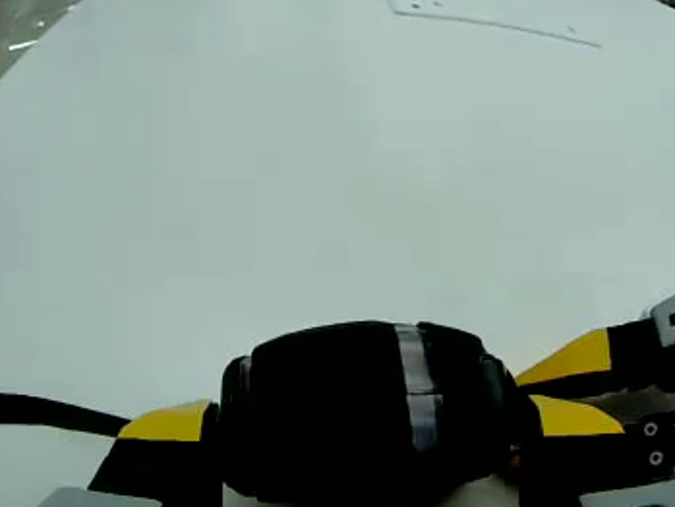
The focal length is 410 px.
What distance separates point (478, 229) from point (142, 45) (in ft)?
1.134

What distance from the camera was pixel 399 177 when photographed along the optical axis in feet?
0.772

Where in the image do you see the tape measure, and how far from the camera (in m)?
[356,382], 0.084 m

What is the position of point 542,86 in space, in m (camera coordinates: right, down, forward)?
(0.177, -0.144, 0.303)

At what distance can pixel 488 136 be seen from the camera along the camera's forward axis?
25.9 cm

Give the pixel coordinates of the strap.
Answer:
[8, 413]

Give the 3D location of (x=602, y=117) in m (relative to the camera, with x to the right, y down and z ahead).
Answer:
(0.225, -0.113, 0.283)

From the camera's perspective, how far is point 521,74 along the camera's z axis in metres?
0.312

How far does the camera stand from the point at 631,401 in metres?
0.156

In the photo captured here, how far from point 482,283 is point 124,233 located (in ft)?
0.633

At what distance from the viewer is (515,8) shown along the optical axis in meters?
0.411

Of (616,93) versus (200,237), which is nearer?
(200,237)

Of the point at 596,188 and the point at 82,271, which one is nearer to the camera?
the point at 82,271

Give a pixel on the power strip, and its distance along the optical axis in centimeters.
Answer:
(490,16), 38.4 centimeters

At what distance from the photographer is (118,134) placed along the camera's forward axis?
0.834 feet

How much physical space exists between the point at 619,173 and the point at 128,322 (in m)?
0.326

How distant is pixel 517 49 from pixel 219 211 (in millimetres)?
323

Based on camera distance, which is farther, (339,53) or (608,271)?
(339,53)

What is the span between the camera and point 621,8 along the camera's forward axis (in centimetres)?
49.7

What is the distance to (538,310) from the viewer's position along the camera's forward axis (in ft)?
0.610
